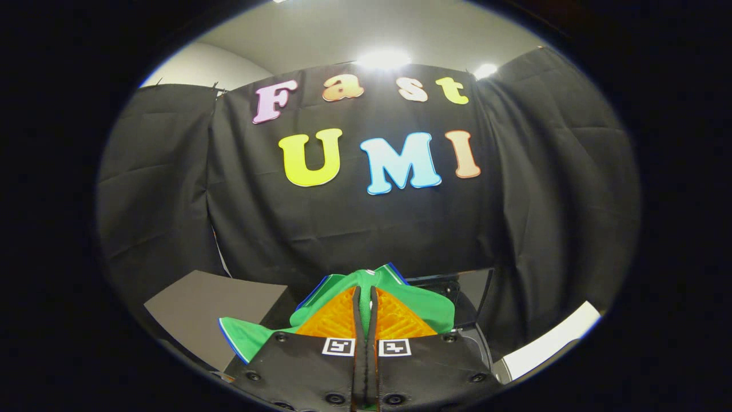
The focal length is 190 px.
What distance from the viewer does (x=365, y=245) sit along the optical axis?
900mm

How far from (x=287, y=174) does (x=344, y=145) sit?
33.1 cm

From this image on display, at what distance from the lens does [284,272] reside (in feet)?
2.94

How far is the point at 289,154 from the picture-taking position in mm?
841

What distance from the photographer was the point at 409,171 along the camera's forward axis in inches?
33.95

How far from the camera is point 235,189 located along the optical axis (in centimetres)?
78.1

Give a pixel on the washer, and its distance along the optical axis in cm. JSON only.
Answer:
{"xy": [466, 317], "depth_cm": 34.3}

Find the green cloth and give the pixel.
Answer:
[366,278]

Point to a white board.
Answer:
[552, 340]

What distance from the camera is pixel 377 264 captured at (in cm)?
91.1

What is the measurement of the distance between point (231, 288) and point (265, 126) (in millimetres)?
921

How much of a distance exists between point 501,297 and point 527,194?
2.288ft

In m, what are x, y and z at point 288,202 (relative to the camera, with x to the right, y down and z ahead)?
(-0.408, -0.066, 0.860)

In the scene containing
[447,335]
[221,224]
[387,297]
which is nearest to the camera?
[447,335]

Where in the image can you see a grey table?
(211, 306)

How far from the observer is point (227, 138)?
0.73m

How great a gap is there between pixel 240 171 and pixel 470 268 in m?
1.42

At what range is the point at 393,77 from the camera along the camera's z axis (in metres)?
0.81

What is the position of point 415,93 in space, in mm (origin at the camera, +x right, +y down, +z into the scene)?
(247, -772, 818)

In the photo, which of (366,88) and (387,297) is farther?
(366,88)

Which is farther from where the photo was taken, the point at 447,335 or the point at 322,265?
the point at 322,265
